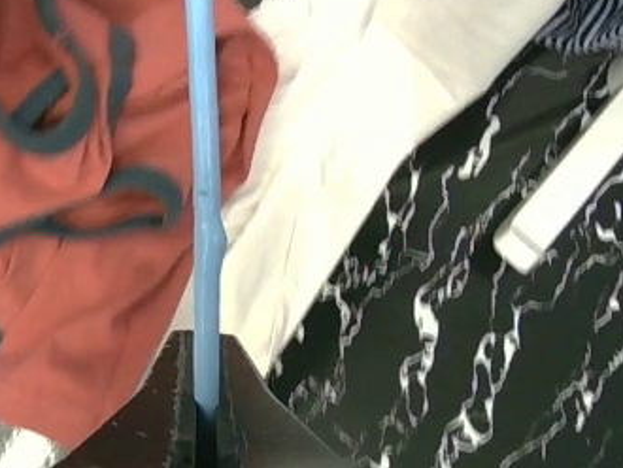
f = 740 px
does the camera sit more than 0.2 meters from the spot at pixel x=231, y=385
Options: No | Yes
No
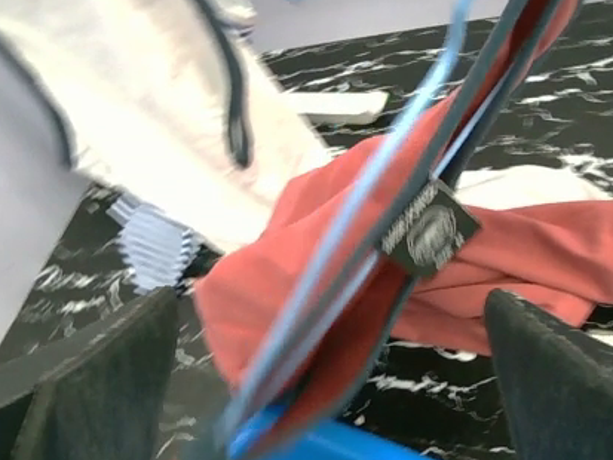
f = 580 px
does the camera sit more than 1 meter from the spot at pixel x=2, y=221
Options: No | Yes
No
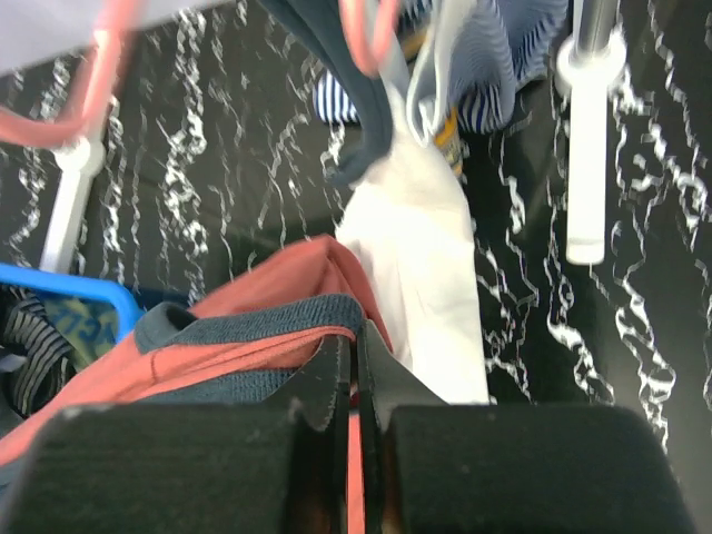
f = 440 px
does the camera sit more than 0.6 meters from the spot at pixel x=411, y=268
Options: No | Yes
No
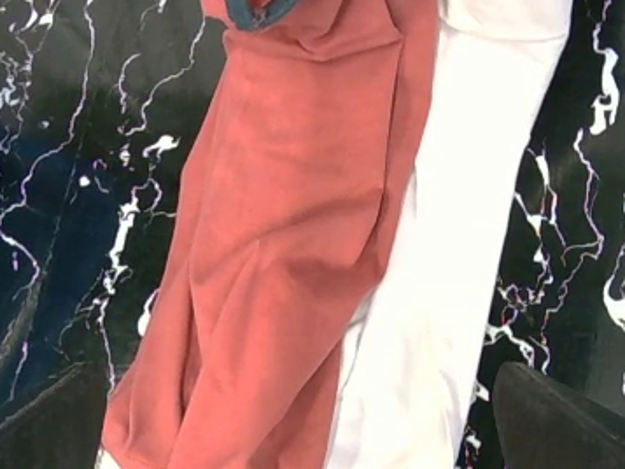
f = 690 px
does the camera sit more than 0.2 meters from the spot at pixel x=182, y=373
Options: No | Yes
Yes
